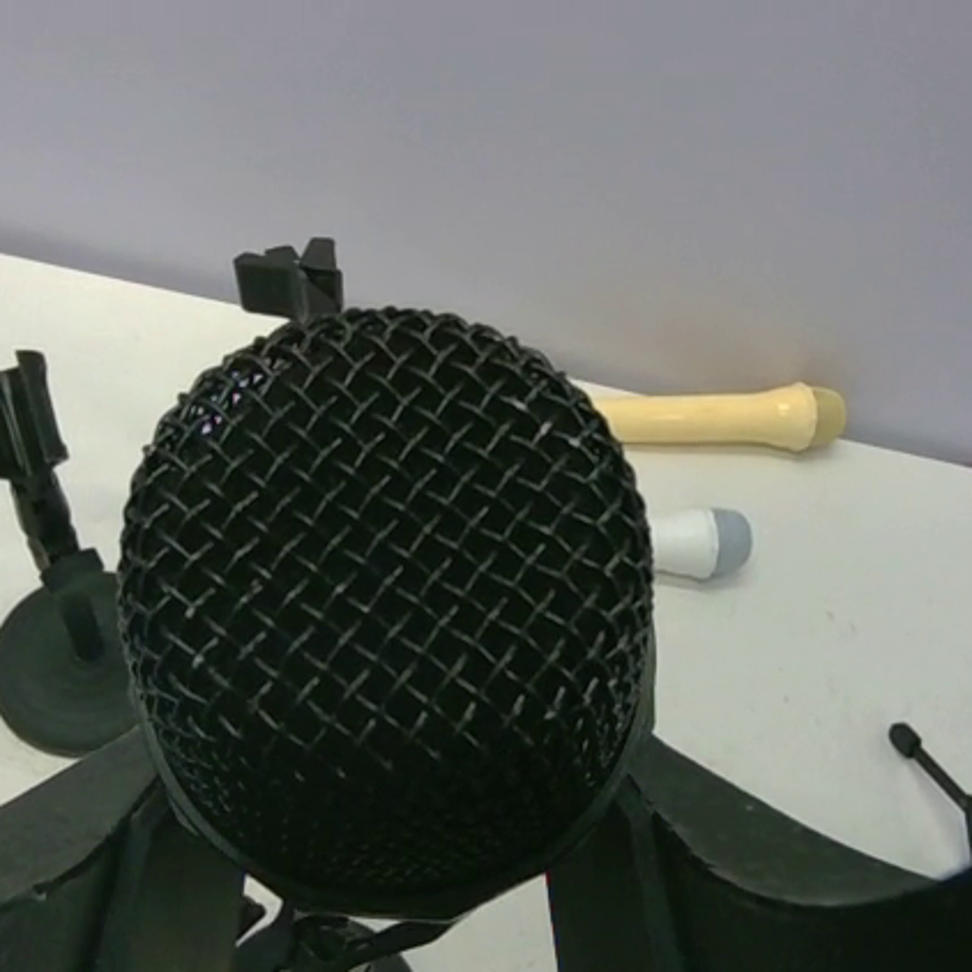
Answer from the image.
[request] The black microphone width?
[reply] About 5 cm
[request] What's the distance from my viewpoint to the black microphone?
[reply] About 9 cm
